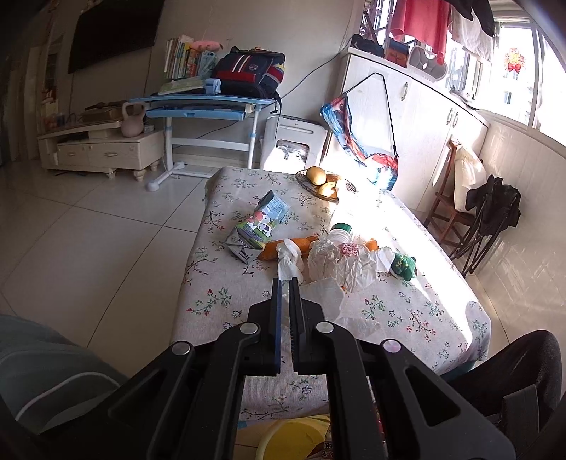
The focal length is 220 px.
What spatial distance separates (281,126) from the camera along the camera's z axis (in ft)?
3.81

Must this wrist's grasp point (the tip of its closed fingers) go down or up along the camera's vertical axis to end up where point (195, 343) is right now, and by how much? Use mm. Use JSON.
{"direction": "down", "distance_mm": 76}

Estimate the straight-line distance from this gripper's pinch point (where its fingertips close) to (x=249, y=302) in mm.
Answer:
124

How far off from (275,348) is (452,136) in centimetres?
169.5

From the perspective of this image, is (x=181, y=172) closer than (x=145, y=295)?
No

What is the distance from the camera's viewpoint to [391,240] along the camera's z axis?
0.40 metres

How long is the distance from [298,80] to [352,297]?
1.41 metres

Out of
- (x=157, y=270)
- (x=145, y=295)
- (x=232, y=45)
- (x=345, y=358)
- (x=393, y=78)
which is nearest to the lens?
(x=345, y=358)

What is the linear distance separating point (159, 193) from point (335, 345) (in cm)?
138.6

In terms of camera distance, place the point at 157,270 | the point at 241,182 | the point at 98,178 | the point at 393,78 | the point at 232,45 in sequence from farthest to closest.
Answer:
the point at 98,178, the point at 232,45, the point at 393,78, the point at 157,270, the point at 241,182

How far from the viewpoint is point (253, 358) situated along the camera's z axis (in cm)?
6.7

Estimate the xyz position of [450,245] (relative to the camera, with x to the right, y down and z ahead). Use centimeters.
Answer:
(116.4, 10.5, 117.4)

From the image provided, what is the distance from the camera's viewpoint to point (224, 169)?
1.708 feet

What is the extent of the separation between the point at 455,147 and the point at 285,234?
151.0cm

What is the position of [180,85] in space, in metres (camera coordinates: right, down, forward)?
(-0.567, -0.811, 0.932)

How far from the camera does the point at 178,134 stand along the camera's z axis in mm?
1368

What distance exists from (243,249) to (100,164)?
1632 millimetres

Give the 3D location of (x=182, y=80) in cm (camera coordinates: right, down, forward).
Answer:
(-58.9, -88.9, 97.1)

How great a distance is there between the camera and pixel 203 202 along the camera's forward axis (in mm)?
1182

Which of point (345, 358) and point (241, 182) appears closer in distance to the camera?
point (345, 358)

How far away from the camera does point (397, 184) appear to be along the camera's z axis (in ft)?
4.37

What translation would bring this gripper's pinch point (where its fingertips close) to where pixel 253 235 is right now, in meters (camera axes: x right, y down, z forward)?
(-0.034, -0.028, 0.131)

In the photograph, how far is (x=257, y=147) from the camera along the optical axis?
1.32 meters

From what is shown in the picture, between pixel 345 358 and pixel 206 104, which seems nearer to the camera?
pixel 345 358

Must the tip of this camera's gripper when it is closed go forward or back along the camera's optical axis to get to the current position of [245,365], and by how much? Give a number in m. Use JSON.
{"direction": "back", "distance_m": 0.066}

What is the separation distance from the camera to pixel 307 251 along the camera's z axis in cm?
31.1

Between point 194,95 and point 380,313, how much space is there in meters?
1.07
